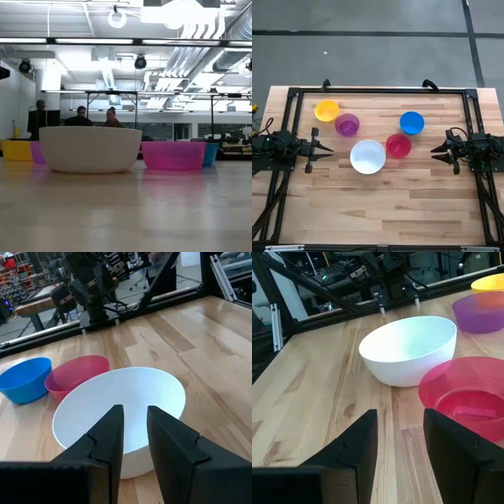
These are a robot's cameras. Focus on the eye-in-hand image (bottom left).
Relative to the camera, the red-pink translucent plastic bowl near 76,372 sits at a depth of 472 mm.
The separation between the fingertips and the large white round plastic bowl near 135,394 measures 217 mm.
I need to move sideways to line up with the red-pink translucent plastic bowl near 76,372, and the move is 93 mm to the left.
